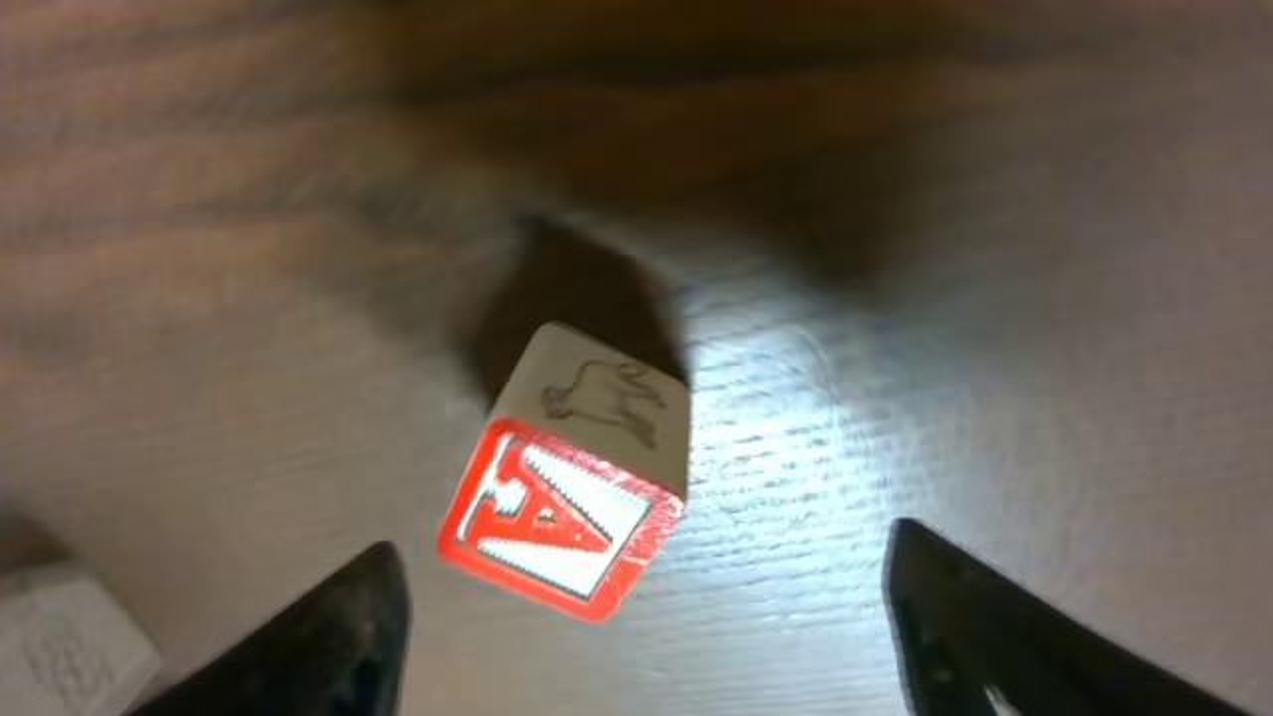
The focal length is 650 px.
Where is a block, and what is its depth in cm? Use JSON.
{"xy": [567, 508], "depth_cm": 9.0}
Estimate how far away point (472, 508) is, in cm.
9.1
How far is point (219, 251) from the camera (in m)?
0.110
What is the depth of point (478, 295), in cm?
10.9
